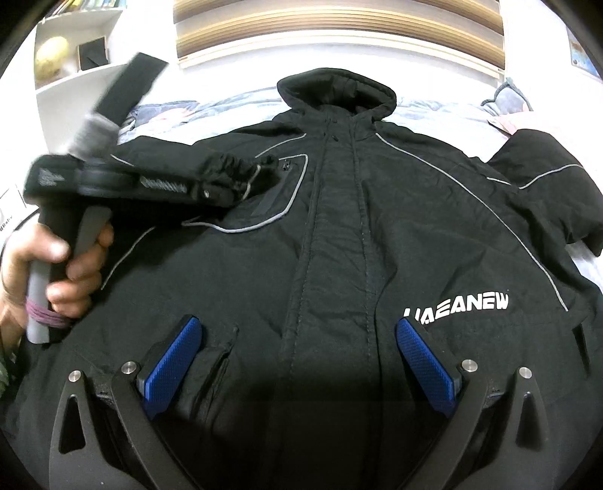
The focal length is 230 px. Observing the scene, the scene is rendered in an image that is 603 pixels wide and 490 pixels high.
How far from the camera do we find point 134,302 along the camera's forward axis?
12.1cm

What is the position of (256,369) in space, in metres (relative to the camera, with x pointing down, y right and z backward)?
(0.054, -0.020, -0.094)

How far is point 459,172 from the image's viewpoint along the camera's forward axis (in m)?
0.227

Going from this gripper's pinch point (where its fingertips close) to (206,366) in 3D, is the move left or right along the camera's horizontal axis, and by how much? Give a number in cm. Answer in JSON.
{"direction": "left", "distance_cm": 4.4}

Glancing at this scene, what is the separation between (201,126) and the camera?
506 millimetres

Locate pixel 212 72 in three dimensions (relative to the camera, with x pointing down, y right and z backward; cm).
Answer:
(-71.9, -35.8, -68.0)

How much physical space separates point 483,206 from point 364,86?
0.394 m

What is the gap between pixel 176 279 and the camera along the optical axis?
134 millimetres

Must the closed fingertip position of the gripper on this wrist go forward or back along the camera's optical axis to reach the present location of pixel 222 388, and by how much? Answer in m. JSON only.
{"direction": "back", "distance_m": 0.042}

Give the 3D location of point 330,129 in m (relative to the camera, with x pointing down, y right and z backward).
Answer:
(-0.197, 0.048, -0.337)

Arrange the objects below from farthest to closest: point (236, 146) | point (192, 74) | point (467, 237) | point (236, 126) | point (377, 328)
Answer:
point (192, 74) → point (236, 126) → point (236, 146) → point (467, 237) → point (377, 328)

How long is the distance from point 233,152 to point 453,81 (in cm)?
89.9

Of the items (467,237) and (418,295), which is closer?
(418,295)

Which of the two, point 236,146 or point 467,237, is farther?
point 236,146

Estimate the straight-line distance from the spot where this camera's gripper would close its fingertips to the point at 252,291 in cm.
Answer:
3.1

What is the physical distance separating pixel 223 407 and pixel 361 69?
0.951 m

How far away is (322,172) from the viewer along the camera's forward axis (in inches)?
9.03

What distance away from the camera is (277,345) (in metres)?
0.102

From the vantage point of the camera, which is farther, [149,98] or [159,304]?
[149,98]

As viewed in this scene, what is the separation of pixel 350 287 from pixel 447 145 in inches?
13.10

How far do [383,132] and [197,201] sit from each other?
1.019 feet

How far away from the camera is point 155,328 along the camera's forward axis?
0.110 m

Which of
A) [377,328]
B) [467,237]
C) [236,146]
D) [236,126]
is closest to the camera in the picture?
[377,328]

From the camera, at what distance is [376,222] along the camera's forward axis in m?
0.164

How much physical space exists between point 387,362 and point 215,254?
4.79 inches

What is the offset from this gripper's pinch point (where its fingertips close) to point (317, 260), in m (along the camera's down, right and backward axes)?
(-0.030, 0.009, -0.007)

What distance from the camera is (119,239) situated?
164 millimetres
